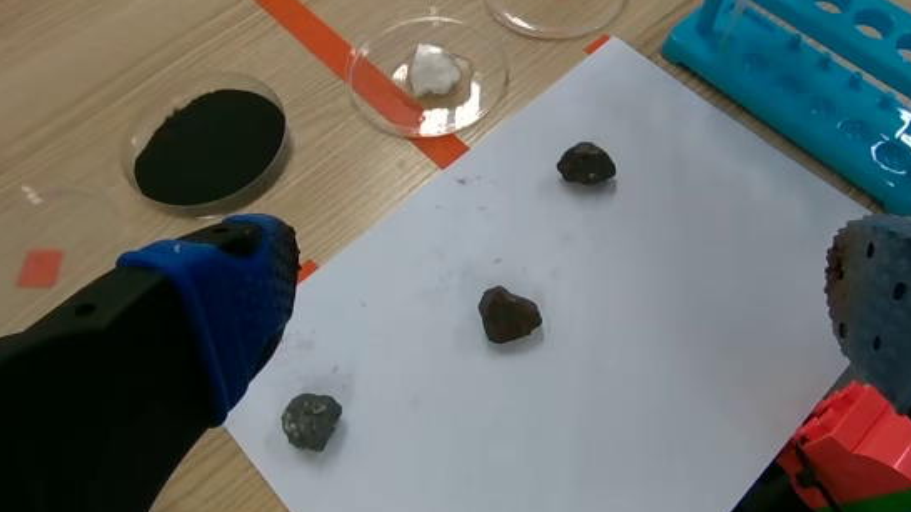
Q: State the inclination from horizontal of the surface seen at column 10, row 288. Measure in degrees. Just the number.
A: 0
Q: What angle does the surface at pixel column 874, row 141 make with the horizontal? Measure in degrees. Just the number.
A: 1
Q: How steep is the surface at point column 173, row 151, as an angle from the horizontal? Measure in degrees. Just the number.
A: 3
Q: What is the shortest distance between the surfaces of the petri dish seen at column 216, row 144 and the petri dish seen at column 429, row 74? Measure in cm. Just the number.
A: 3.7
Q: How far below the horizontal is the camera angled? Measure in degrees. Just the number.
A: 63
